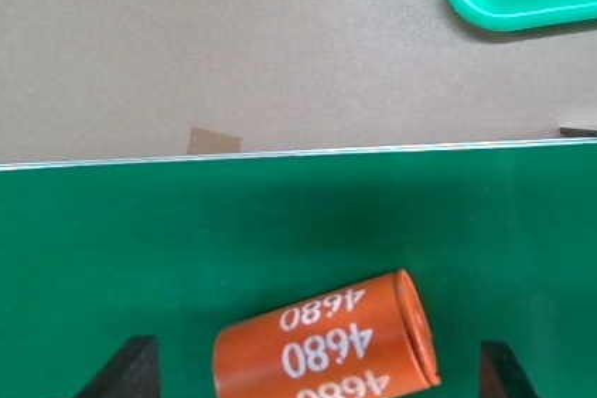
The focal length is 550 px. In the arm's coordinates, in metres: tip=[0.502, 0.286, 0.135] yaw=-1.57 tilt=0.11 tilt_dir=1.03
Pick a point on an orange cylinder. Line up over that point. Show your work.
Orange cylinder: at (324, 354)
Where the gripper would land: (342, 302)
Offset right in the image ≈ -0.006 m
Offset up in the image ≈ -0.017 m
Image right, in the arm's axes = (cos(yaw), sin(yaw)) = (cos(-1.57), sin(-1.57)) = (0.001, -1.000)
Image up, in the arm's axes = (-sin(yaw), cos(yaw)) = (1.000, 0.001)
Move = offset right × image right + offset up × image up = -0.006 × (0.001, -1.000) + (-0.017) × (1.000, 0.001) = (-0.017, 0.006) m
Goal = tip + move = (0.502, 0.286) + (-0.017, 0.006) = (0.485, 0.292) m
Distance to move = √((-0.017)² + 0.006²) = 0.018 m
Already lined up (within 0.02 m)? 0.018 < 0.02, so yes
